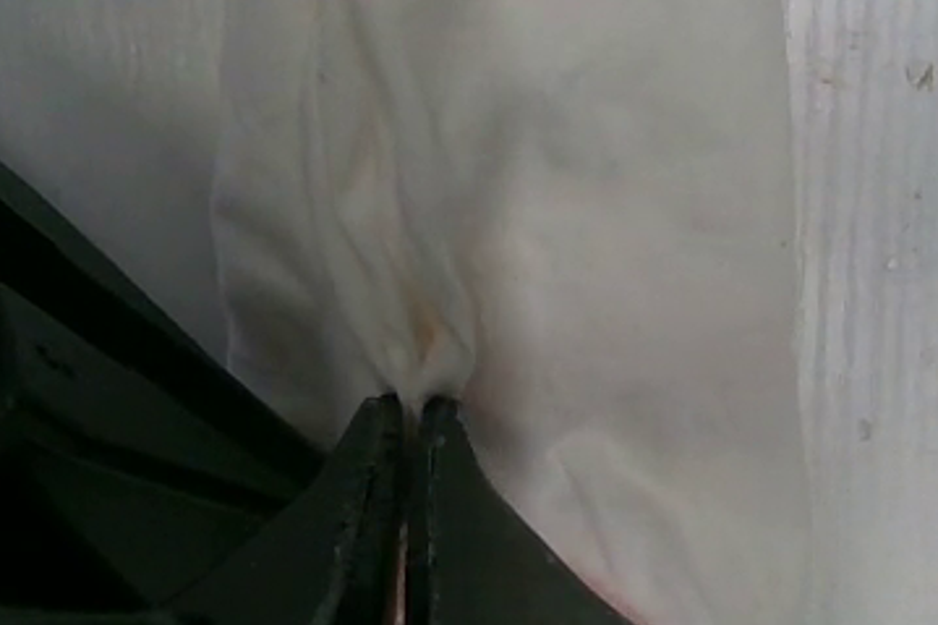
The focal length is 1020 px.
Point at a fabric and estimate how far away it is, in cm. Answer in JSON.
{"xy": [502, 173], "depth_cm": 15.5}
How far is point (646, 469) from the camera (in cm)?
16.6
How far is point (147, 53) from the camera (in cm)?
16.0
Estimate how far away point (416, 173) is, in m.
0.154
